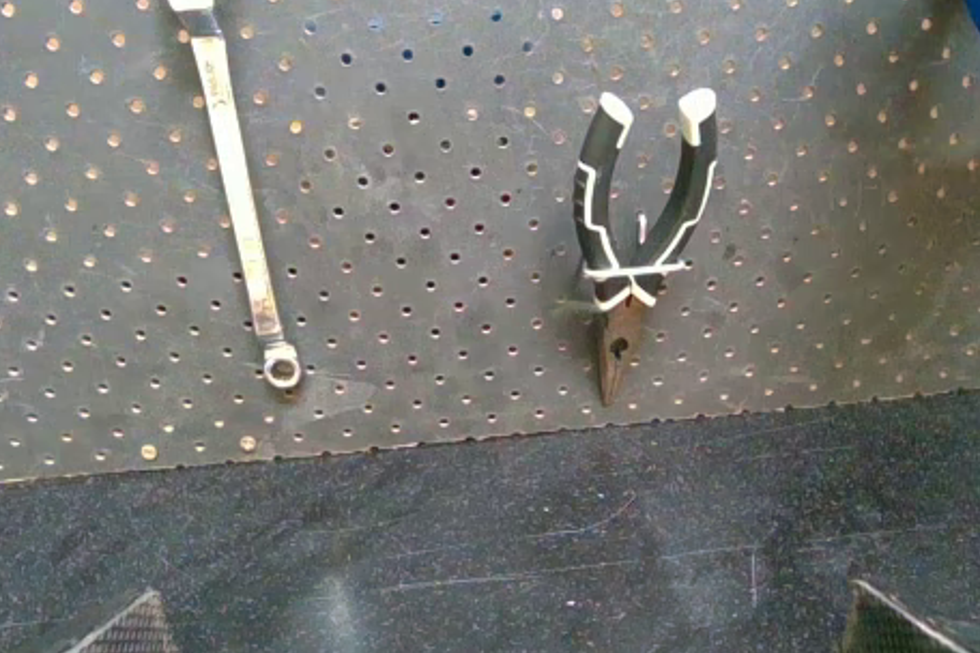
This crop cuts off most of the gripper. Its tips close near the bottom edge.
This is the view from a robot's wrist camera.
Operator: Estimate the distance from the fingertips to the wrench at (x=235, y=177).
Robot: 26.5 centimetres
